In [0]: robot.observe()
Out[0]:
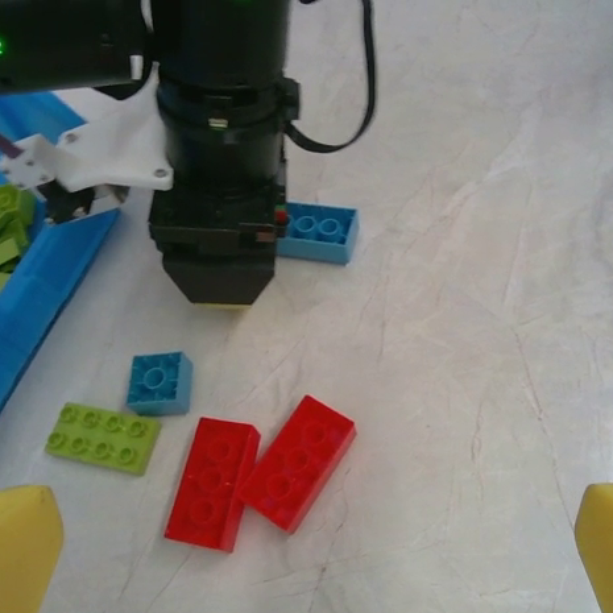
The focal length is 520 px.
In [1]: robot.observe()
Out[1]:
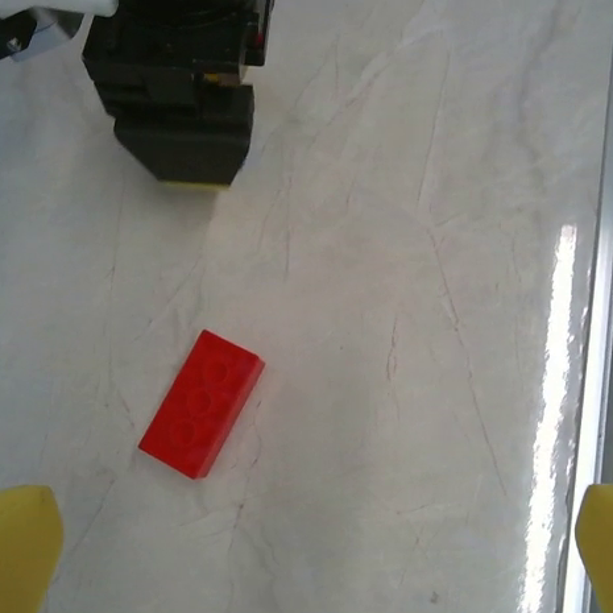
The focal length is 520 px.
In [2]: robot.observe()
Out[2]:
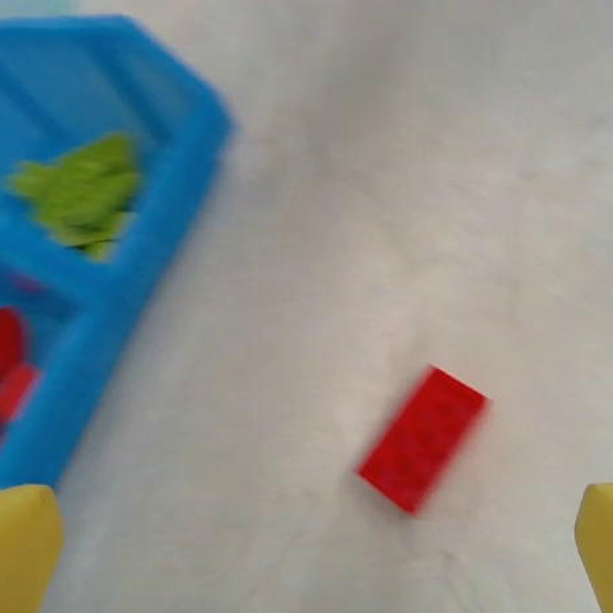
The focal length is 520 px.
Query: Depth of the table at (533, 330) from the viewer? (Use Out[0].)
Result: about 30.5 centimetres
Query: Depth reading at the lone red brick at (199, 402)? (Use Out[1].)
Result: about 24.4 centimetres
